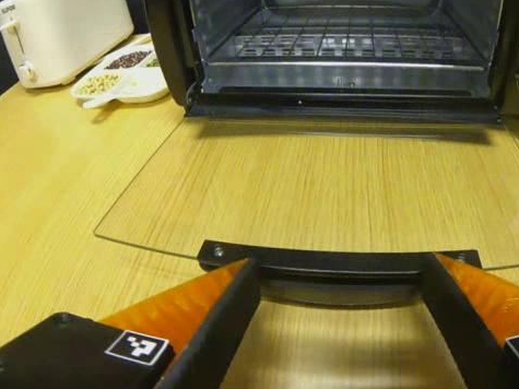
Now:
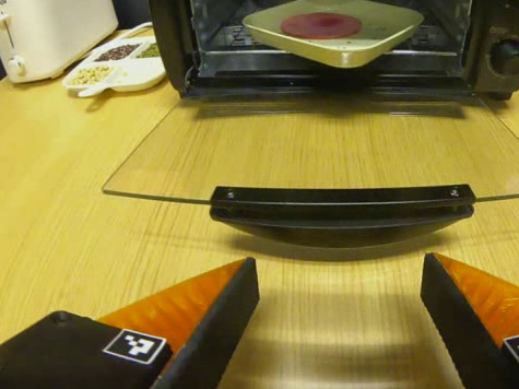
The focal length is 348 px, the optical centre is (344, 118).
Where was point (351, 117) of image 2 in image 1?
[364, 140]
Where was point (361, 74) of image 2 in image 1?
[376, 94]
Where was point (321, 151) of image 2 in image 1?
[328, 179]
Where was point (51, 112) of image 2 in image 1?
[60, 120]
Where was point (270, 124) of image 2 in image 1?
[276, 145]
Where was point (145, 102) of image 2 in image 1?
[152, 114]
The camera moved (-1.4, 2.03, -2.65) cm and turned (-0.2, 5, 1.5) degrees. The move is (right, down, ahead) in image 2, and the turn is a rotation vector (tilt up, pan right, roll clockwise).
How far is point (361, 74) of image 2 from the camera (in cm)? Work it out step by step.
Match in image 1: (376, 94)
Lens distortion: too large to triangulate
Depth ≈ 30.6 cm
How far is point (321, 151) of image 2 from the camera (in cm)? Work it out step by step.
Match in image 1: (328, 179)
Lens distortion: too large to triangulate
Depth ≈ 27.2 cm
